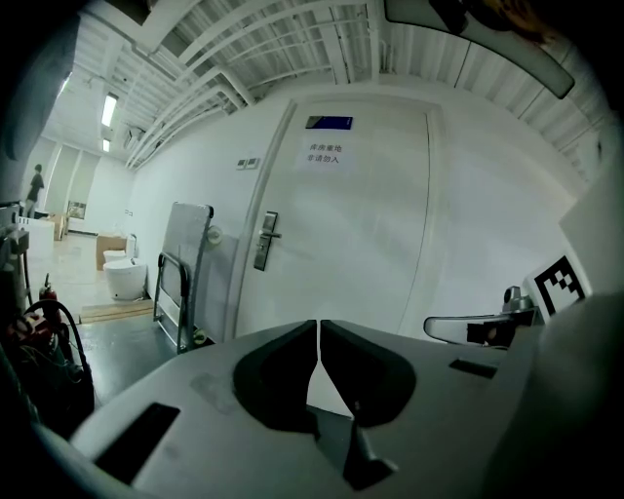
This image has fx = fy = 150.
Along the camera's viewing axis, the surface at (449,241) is 0.540m out.
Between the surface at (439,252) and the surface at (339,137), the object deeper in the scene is the surface at (339,137).
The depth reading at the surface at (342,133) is 0.706m.
